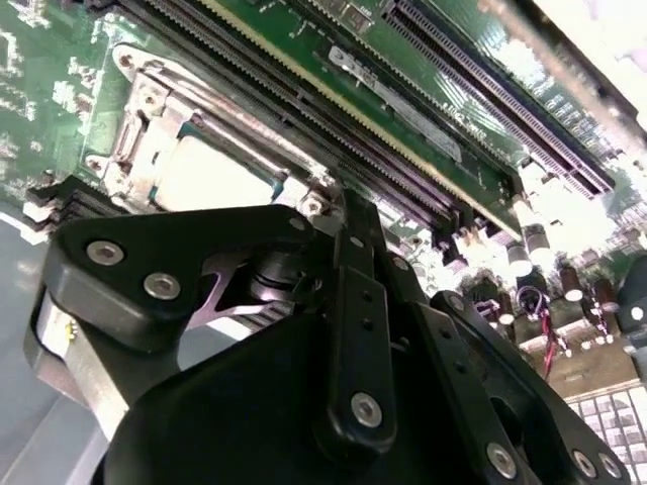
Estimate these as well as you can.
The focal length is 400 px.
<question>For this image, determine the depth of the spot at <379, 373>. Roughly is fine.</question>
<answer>roughly 0.07 m</answer>
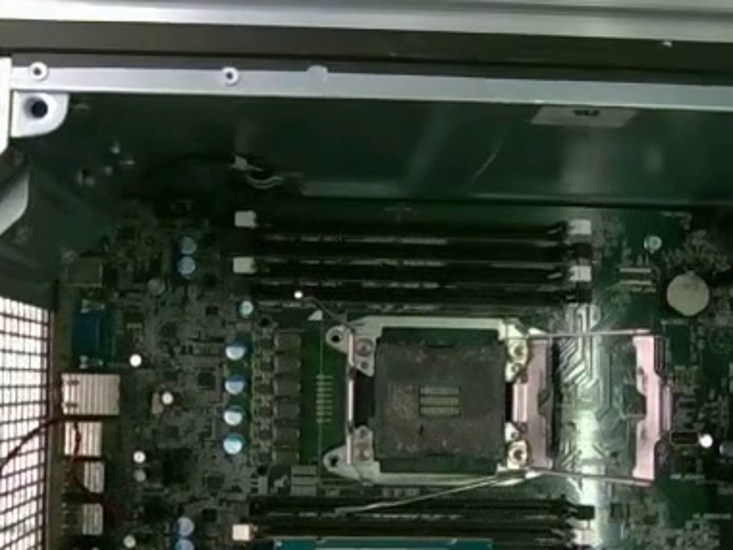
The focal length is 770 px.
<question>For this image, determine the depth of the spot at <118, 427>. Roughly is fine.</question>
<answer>roughly 0.33 m</answer>
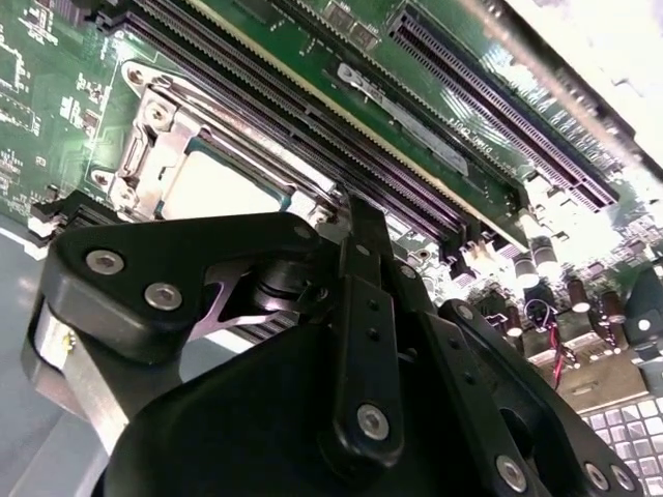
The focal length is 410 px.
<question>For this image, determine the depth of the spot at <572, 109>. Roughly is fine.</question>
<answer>roughly 0.05 m</answer>
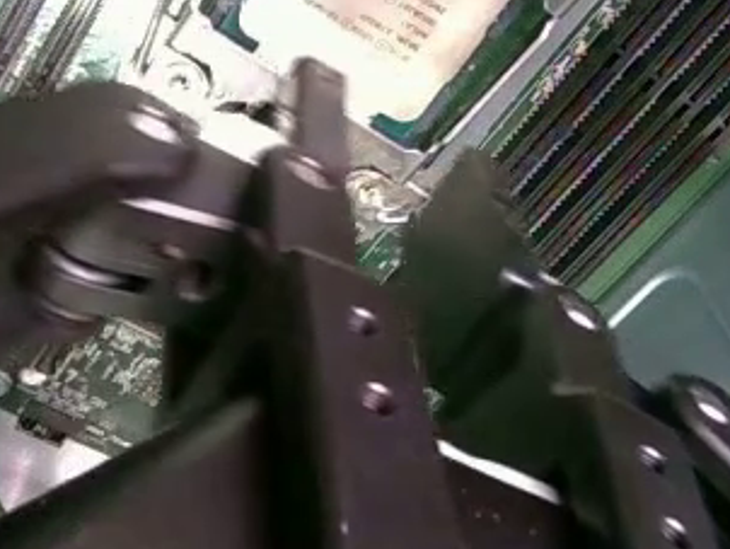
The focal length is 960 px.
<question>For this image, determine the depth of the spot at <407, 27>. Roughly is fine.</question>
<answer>roughly 0.19 m</answer>
